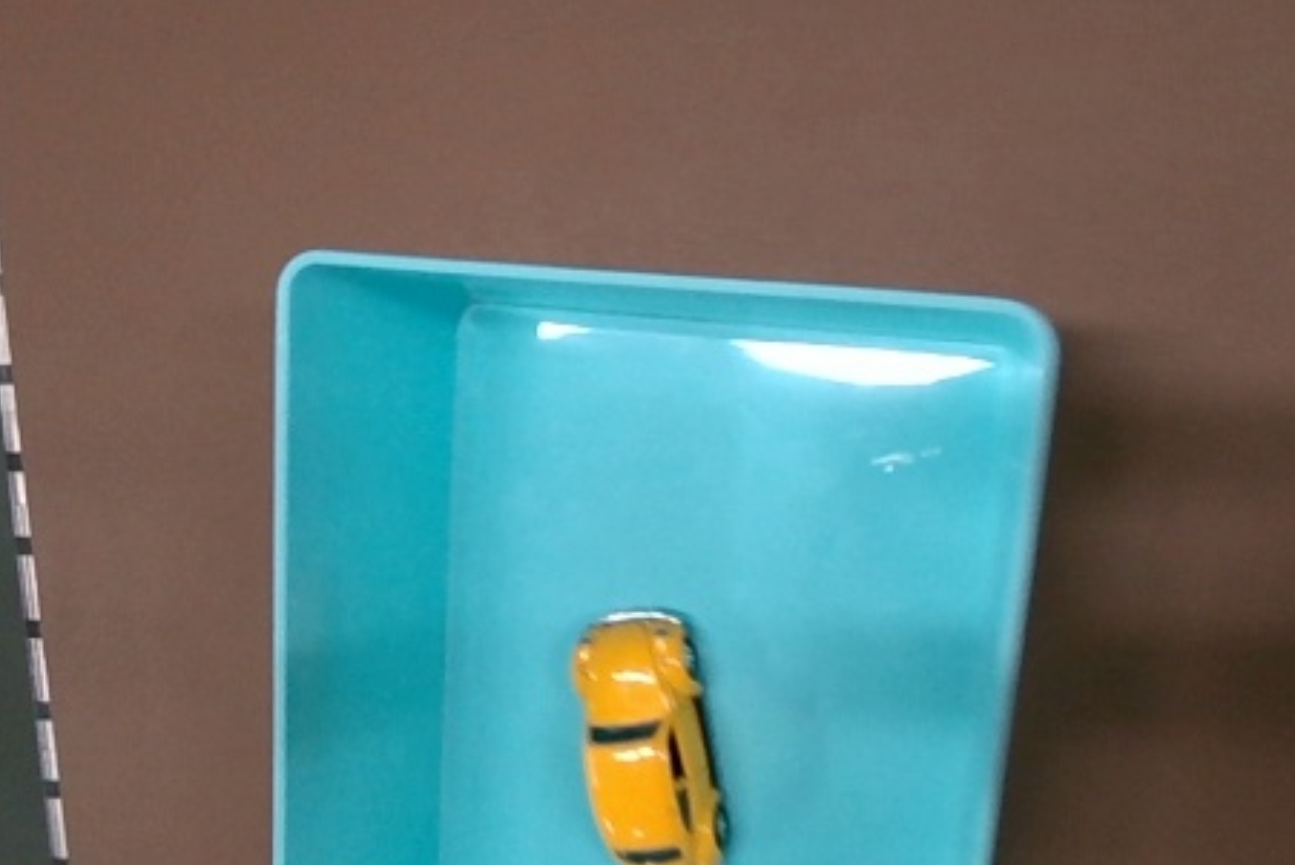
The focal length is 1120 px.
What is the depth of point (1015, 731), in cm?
42.2
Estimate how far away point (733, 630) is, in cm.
44.3
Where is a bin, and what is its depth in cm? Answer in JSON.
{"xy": [360, 696], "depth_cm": 42.0}
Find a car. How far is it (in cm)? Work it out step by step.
Pixel: (644, 748)
Opposite edges: (584, 761), (706, 742)
Apparent size = √((706 - 584)² + (761 - 742)²) = 123 px
Physical size ≈ 4.8 cm
Depth = focal length · physical size / apparent size = 1120 · 4.8 / 123 = 43.7 cm
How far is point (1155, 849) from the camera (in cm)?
41.7
